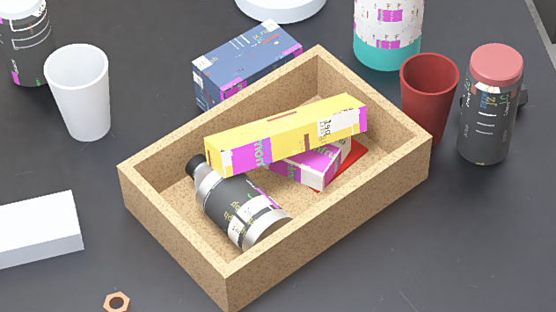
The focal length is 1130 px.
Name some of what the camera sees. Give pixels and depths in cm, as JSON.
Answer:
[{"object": "cup", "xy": [81, 101], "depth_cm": 133.5}, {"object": "box", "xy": [285, 134], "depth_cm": 127.4}, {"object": "bottle", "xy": [235, 204], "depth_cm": 125.1}, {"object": "jar", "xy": [23, 30], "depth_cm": 138.3}]

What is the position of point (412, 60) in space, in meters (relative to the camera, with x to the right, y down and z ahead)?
(0.159, -0.113, 1.335)

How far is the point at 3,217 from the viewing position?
4.227ft

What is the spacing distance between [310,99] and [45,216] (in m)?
0.366

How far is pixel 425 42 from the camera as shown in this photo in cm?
150.0

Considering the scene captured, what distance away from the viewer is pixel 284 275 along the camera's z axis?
1.260 m

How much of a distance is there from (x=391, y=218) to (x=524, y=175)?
0.175 meters

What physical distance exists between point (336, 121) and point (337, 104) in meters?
0.029

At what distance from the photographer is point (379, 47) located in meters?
1.438

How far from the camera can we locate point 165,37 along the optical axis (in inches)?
59.78

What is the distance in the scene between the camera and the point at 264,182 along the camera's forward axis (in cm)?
134.9

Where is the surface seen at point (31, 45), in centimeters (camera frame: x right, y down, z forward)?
(-30.5, -13.7, 140.4)

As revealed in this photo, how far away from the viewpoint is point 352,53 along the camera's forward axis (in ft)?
4.889

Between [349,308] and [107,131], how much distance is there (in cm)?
39.1

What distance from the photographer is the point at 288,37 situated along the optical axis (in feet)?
4.596
